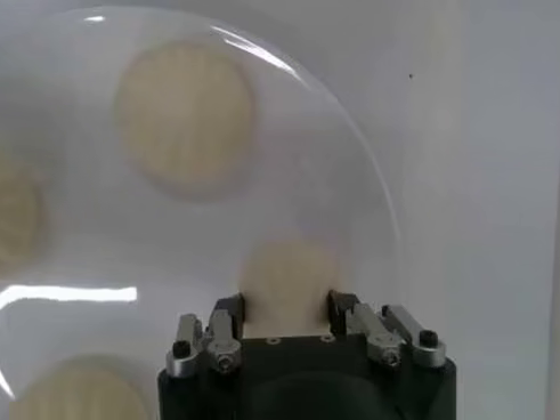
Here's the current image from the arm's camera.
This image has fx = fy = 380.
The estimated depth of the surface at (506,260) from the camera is 32.2 centimetres.
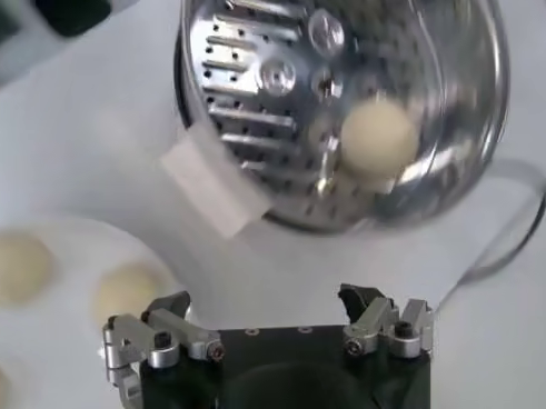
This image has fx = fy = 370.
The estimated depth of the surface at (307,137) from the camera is 36.2 centimetres.
